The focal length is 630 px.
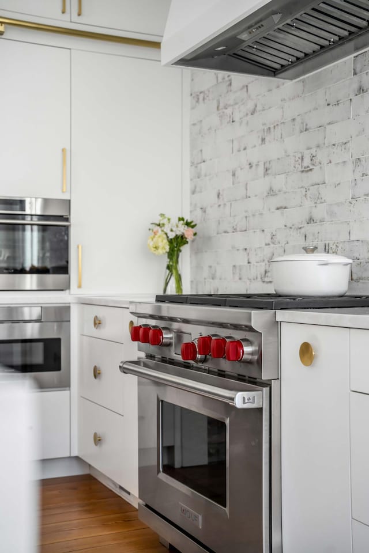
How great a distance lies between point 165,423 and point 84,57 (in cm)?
199

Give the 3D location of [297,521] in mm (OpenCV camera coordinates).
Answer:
(265, 573, 1464)

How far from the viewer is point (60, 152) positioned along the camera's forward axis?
3.15 metres

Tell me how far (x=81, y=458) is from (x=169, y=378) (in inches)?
55.9

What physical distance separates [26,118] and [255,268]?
1.36 metres

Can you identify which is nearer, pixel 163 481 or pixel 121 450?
pixel 163 481

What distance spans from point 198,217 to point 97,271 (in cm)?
60

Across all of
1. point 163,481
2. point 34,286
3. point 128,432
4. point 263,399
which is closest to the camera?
point 263,399

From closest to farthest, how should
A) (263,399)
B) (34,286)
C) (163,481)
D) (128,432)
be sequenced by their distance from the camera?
(263,399) → (163,481) → (128,432) → (34,286)

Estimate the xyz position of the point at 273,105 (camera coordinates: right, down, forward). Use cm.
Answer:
(37, -72, 262)

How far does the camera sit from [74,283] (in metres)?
3.16

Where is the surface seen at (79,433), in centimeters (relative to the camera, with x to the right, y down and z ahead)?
(-51, 76, 304)

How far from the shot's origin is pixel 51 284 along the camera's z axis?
3.10 metres

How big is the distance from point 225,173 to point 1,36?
1258 millimetres

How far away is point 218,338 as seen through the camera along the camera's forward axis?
1.68 m

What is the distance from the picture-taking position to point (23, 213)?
3.05 meters

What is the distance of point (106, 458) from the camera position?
2.73m

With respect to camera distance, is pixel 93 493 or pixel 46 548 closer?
pixel 46 548

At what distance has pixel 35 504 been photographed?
0.71m

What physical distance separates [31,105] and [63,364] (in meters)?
1.29

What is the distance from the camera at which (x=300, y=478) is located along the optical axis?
1.45 m

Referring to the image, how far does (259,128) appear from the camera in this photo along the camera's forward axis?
2.72m
